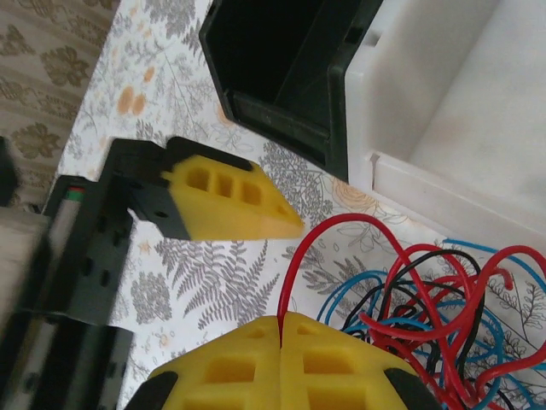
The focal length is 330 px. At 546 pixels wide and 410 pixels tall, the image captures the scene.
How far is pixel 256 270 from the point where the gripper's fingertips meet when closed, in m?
0.159

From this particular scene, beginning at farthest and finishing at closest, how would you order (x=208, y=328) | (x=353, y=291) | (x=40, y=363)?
(x=208, y=328) > (x=353, y=291) > (x=40, y=363)

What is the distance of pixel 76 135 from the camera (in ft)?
1.717

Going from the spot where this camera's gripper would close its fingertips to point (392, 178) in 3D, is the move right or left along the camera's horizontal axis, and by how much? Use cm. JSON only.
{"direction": "right", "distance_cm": 5.4}

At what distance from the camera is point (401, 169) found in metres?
0.150

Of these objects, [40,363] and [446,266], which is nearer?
[40,363]

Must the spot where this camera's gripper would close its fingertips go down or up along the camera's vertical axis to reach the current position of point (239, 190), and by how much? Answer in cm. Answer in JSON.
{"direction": "up", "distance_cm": 4.2}

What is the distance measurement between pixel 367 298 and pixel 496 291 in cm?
6.3

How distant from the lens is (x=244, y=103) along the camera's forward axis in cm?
22.5

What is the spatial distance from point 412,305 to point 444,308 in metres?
0.018

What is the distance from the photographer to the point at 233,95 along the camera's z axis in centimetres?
23.2

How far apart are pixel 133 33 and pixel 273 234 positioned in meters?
0.436

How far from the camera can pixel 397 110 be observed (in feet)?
0.518

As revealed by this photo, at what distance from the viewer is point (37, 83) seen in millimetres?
543

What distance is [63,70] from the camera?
1.829ft

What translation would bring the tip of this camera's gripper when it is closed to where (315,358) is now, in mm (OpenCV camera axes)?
(7, -3, -23)

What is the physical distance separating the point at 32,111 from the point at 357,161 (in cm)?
61.3

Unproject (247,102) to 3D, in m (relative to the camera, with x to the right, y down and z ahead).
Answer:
(-0.018, -0.068, 0.221)

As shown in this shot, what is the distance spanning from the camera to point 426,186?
0.472 feet

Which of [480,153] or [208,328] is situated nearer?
[480,153]

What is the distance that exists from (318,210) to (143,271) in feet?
0.690

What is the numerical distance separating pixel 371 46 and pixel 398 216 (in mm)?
98

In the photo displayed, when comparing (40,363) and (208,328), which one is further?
(208,328)

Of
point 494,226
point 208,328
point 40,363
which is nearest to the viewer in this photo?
point 40,363

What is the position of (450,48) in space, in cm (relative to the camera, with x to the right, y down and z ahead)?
(8.7, -7.8, 16.5)

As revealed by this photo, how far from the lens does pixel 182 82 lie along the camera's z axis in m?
0.358

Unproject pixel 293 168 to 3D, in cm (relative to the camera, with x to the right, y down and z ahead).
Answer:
(1.3, -2.6, 24.5)
